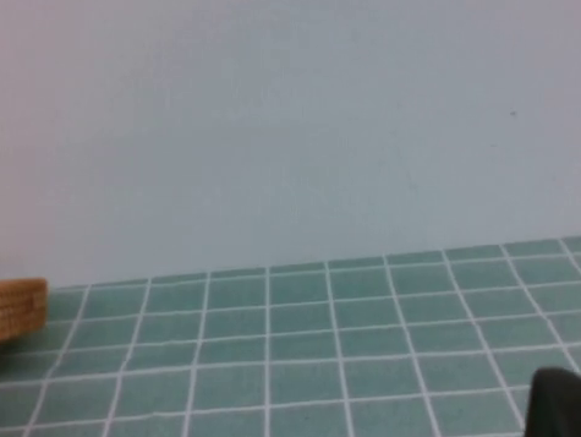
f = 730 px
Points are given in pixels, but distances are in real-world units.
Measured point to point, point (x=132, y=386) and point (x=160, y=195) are 177 millimeters apart.
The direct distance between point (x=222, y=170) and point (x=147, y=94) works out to 91 millimeters.
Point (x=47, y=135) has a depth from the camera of 619 millimeters.
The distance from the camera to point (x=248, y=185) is 649 millimeters.
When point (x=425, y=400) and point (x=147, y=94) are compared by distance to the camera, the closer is point (x=425, y=400).
